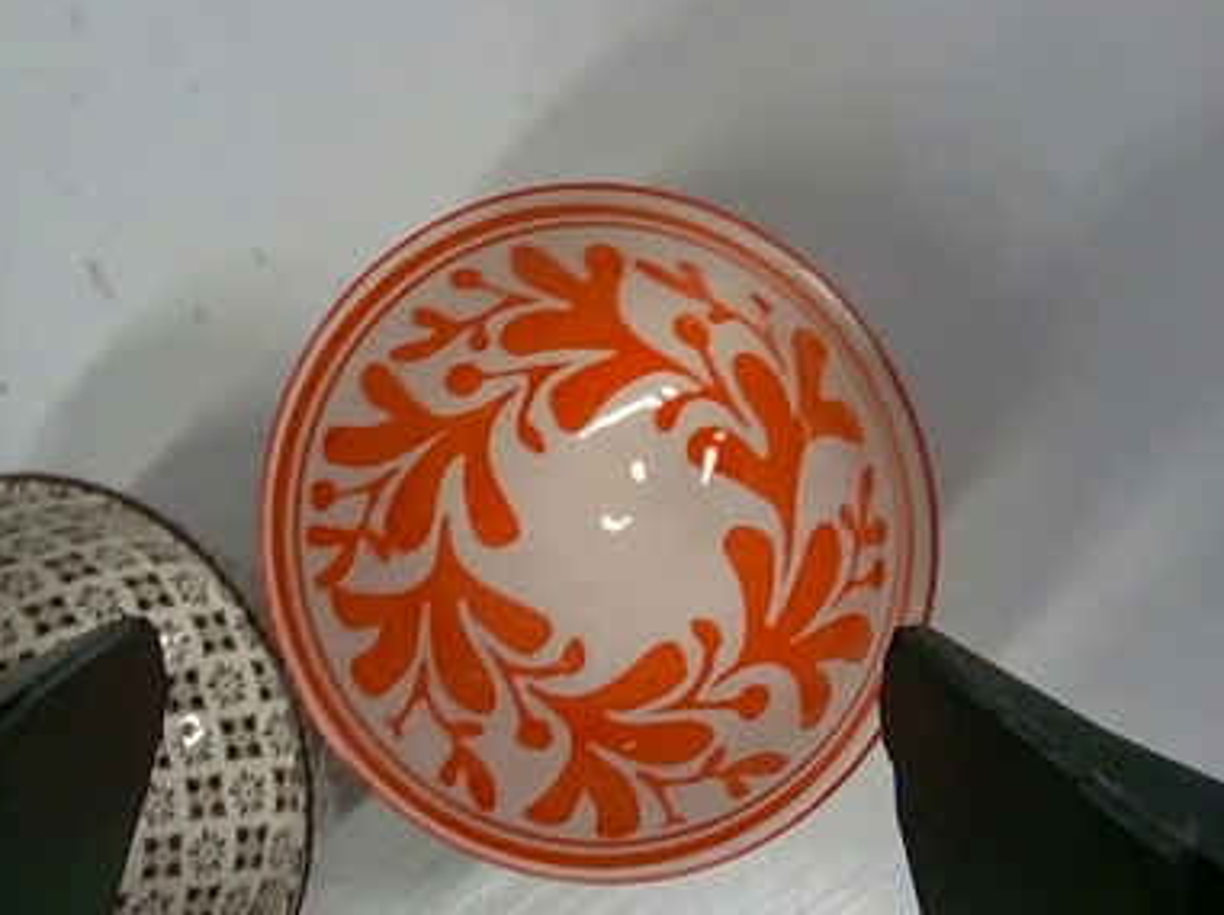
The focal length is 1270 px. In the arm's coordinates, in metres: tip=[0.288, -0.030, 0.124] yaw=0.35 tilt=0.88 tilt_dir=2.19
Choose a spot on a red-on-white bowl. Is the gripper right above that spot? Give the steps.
Red-on-white bowl: pixel (602, 553)
Spot straight below the gripper: (700, 568)
Error right in the picture ≈ -0.022 m
Error up in the picture ≈ 0.002 m
Picture right, in the arm's axes = (cos(yaw), sin(yaw)) = (cos(0.35), sin(0.35)) = (0.939, 0.343)
Picture up, in the arm's axes = (-sin(yaw), cos(yaw)) = (-0.343, 0.939)
Move = error right × picture right + error up × picture up = -0.022 × (0.939, 0.343) + 0.002 × (-0.343, 0.939) = (-0.021, -0.006) m
Goal = tip + move = (0.288, -0.030) + (-0.021, -0.006) = (0.267, -0.036) m
Distance to move = √((-0.021)² + (-0.006)²) = 0.022 m
Lined up (within 0.02 m)? 0.022 ≥ 0.02, so no
